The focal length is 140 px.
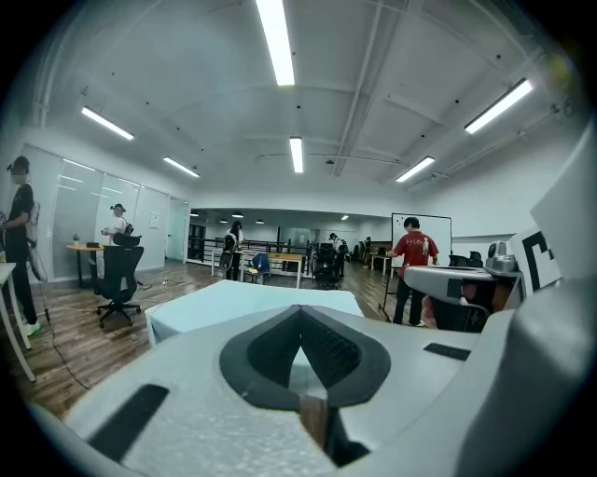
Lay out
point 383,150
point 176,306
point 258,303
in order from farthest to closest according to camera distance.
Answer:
point 383,150
point 258,303
point 176,306

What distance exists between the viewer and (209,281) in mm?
3068

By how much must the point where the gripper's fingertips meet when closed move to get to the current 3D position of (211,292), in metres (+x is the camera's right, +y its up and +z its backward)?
(-0.631, -0.343, -0.773)

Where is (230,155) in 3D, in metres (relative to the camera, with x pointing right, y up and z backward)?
(-2.064, 2.522, -3.736)

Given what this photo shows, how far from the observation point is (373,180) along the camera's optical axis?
4220 millimetres

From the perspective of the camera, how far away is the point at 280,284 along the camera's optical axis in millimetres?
3462

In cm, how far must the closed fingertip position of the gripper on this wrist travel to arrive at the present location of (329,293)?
106.8

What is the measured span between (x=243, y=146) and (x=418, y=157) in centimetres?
457.4

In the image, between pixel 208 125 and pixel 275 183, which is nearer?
pixel 208 125

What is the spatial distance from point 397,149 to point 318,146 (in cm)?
193.4

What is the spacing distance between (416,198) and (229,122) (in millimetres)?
5973

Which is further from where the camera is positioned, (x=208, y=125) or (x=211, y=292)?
(x=208, y=125)

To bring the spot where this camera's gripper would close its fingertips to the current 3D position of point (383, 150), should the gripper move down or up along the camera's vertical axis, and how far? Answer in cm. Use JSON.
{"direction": "up", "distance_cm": 213.7}

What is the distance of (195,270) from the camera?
3.767 meters

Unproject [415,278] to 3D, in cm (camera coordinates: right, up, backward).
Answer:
(13.3, -4.7, -13.0)

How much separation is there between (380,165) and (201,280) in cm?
572.4

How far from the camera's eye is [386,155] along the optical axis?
2.893 m

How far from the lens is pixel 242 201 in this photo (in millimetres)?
4466

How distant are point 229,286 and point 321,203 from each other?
12.492 ft

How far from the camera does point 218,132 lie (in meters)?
2.727

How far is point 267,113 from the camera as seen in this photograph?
2.241 metres

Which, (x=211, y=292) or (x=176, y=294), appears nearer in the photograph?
(x=211, y=292)

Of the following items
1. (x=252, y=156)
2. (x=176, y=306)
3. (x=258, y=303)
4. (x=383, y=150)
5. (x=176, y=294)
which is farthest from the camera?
(x=252, y=156)

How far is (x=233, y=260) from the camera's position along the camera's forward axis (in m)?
3.061

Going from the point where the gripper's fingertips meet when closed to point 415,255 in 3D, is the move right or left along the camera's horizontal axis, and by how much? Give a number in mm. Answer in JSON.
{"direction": "right", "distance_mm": 1609}

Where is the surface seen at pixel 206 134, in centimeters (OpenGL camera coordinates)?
(-231.9, 260.5, -273.4)

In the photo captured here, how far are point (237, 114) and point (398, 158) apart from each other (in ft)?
12.841
